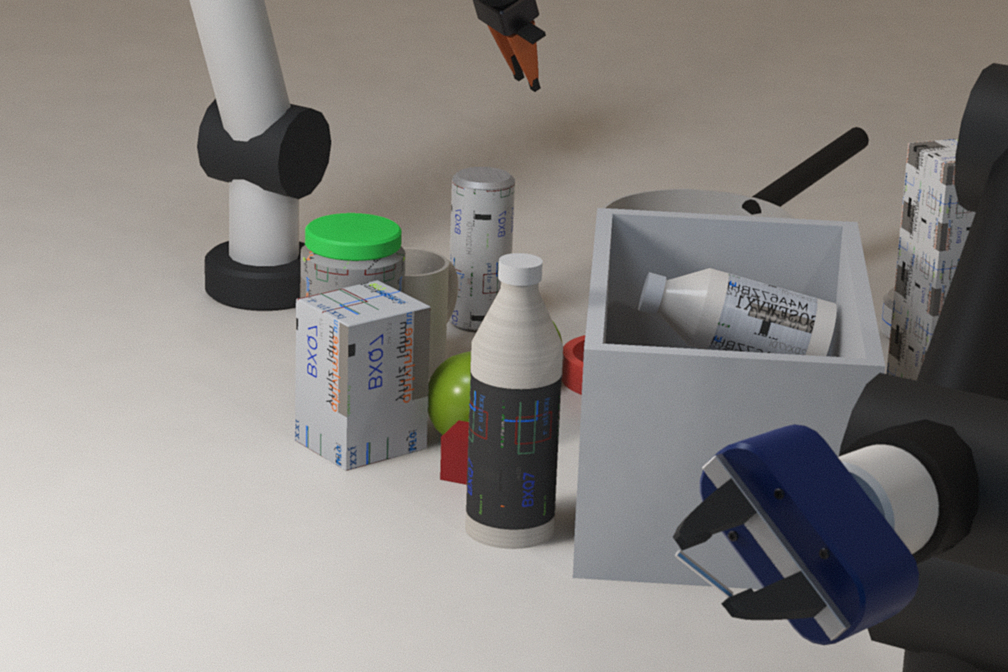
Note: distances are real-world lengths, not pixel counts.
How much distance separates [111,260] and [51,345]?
0.705ft

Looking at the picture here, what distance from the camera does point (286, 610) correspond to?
178.0 cm

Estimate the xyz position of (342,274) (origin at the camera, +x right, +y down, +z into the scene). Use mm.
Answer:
(-124, -47, 2041)

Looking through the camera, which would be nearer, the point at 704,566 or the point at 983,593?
the point at 983,593

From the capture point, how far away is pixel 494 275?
7.386 feet

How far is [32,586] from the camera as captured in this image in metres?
1.799

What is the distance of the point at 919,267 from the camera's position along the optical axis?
2.039m

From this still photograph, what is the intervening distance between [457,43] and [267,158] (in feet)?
3.070

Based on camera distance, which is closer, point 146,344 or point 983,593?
point 983,593

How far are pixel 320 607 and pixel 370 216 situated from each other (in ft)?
1.370

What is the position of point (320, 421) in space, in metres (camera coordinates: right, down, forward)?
(-0.138, 0.064, 2.007)

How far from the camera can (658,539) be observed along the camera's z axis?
1.826 metres

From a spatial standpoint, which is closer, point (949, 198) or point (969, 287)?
point (969, 287)

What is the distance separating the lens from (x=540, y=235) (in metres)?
2.514

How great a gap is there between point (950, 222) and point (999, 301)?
0.611 metres

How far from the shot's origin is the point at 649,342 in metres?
2.083

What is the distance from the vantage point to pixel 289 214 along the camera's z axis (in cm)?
229.9

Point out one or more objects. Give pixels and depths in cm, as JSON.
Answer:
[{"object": "bottle", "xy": [739, 314], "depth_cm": 198.3}]
